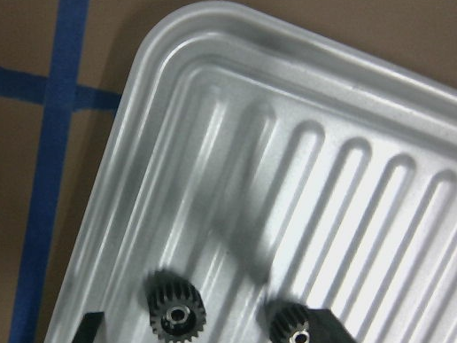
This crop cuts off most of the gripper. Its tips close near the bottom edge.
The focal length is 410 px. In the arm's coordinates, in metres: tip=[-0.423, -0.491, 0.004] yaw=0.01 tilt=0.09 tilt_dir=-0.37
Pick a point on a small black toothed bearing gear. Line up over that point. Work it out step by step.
Small black toothed bearing gear: pixel (176, 307)
Where the gripper would land: (205, 326)
Error right in the image: about -0.012 m
Error up in the image: about 0.009 m
Image right, in the arm's axes = (cos(yaw), sin(yaw)) = (cos(0.01), sin(0.01)) = (1.000, 0.010)
Image up, in the arm's axes = (-sin(yaw), cos(yaw)) = (-0.010, 1.000)
Move = error right * image right + error up * image up = -0.012 * (1.000, 0.010) + 0.009 * (-0.010, 1.000) = (-0.012, 0.009) m
Goal = tip + move = (-0.423, -0.491) + (-0.012, 0.009) = (-0.435, -0.482) m
Length of the move = sqrt((-0.012)^2 + 0.009^2) = 0.015 m
Already lined up (within 0.02 m)? 0.015 < 0.02, so yes
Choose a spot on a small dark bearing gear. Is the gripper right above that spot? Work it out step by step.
Small dark bearing gear: pixel (290, 324)
Where the gripper would land: (205, 326)
Error right in the image: about 0.033 m
Error up in the image: about -0.001 m
Image right, in the arm's axes = (cos(yaw), sin(yaw)) = (cos(0.01), sin(0.01)) = (1.000, 0.010)
Image up, in the arm's axes = (-sin(yaw), cos(yaw)) = (-0.010, 1.000)
Move = error right * image right + error up * image up = 0.033 * (1.000, 0.010) + (-0.001) * (-0.010, 1.000) = (0.033, -0.001) m
Goal = tip + move = (-0.423, -0.491) + (0.033, -0.001) = (-0.390, -0.492) m
Length of the move = sqrt(0.033^2 + (-0.001)^2) = 0.033 m
Lined up (within 0.02 m)? 0.033 >= 0.02, so no
